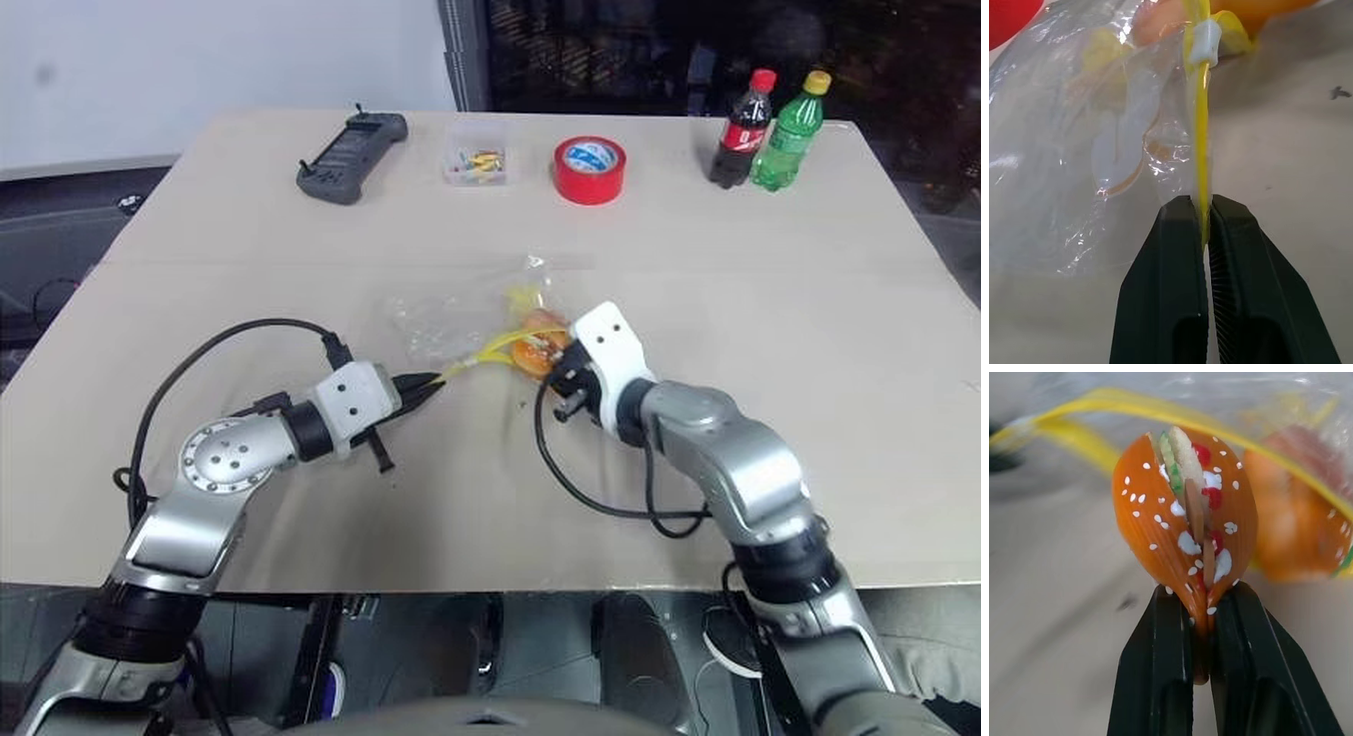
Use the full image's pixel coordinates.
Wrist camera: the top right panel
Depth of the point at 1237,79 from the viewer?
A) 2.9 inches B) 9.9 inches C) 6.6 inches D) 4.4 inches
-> C
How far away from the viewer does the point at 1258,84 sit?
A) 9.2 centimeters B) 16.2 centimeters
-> B
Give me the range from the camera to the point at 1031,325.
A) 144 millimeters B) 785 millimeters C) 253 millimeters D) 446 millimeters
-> A
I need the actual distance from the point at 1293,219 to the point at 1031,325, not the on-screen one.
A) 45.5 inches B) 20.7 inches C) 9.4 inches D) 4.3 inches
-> D
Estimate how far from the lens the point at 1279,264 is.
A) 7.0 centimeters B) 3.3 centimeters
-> A
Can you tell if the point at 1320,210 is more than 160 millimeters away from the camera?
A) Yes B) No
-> B
